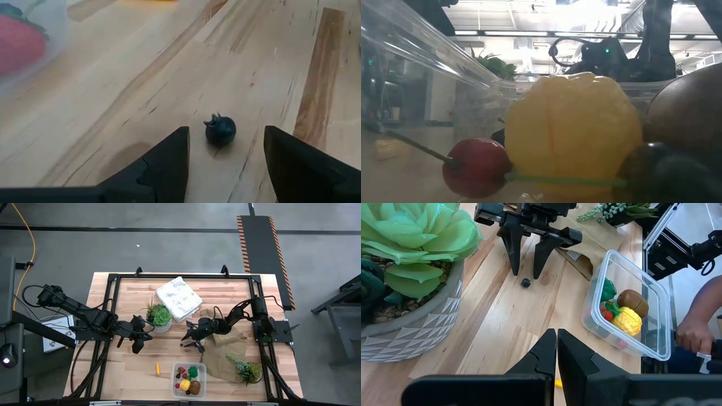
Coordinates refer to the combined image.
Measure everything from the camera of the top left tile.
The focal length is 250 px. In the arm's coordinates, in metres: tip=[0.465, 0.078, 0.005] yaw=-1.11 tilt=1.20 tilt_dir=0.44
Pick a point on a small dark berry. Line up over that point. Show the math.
Small dark berry: pixel (221, 131)
Spot straight below the gripper: (229, 145)
Offset right in the picture ≈ -0.004 m
Offset up in the picture ≈ 0.005 m
Picture right, in the arm's axes = (cos(yaw), sin(yaw)) = (cos(-1.11), sin(-1.11)) = (0.445, -0.896)
Picture up, in the arm's axes = (-sin(yaw), cos(yaw)) = (0.896, 0.445)
Move = offset right × picture right + offset up × picture up = -0.004 × (0.445, -0.896) + 0.005 × (0.896, 0.445) = (0.003, 0.006) m
Target = tip + move = (0.465, 0.078) + (0.003, 0.006) = (0.468, 0.084) m
Distance to move = √(0.003² + 0.006²) = 0.007 m
Lined up before the move (within 0.02 m)? 0.007 < 0.02, so yes
